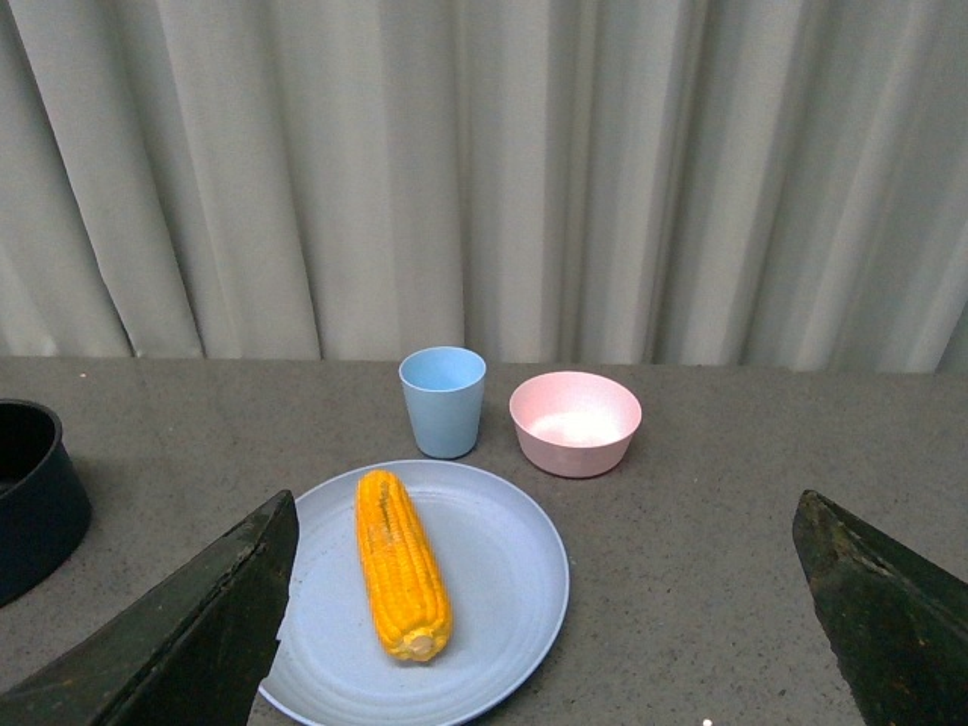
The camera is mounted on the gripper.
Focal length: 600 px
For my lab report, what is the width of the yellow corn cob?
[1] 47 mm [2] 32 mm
1
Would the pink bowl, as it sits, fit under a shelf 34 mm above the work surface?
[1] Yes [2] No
2
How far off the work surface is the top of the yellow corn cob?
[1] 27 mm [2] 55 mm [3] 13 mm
2
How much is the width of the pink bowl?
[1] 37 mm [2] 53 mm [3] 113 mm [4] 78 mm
3
